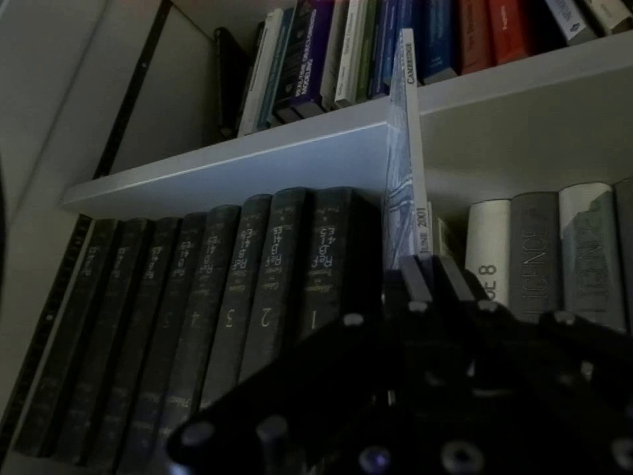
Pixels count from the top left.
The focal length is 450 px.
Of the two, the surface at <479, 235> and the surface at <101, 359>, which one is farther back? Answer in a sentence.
The farther one is the surface at <101, 359>.

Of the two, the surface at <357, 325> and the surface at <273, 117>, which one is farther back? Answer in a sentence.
The farther one is the surface at <273, 117>.

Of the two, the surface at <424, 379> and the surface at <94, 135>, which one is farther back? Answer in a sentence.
The farther one is the surface at <94, 135>.

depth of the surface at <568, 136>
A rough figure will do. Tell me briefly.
Approximately 298 millimetres.

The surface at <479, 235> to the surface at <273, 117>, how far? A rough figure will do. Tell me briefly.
Straight line: 340 millimetres.

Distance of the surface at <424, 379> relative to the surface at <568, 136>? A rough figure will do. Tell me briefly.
Estimated: 275 millimetres.

